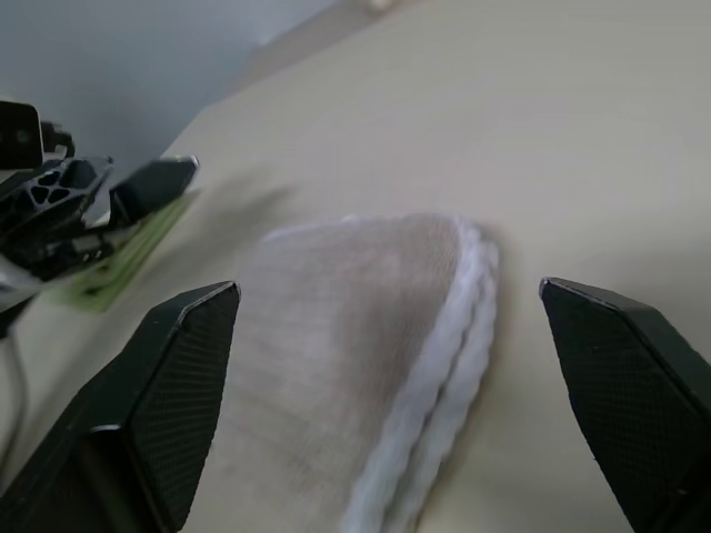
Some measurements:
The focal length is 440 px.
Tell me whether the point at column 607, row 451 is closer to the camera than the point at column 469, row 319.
Yes
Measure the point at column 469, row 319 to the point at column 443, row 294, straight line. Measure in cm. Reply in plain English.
From the point at column 469, row 319 to the point at column 443, row 294 it is 1.4cm.
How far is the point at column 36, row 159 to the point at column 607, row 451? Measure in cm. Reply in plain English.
The point at column 36, row 159 and the point at column 607, row 451 are 31.0cm apart.
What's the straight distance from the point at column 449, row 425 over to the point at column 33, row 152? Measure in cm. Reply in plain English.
The point at column 449, row 425 and the point at column 33, row 152 are 27.5cm apart.
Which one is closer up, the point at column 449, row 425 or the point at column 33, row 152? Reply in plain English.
In this photo, of the point at column 449, row 425 and the point at column 33, row 152, the one closer to the camera is the point at column 449, row 425.
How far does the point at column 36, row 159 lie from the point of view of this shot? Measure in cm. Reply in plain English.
Measured from the camera, the point at column 36, row 159 is 25.7cm away.
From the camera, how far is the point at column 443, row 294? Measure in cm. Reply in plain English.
In this image, the depth of the point at column 443, row 294 is roughly 16.8cm.
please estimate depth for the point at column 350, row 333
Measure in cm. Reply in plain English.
The point at column 350, row 333 has a depth from the camera of 18.4cm.
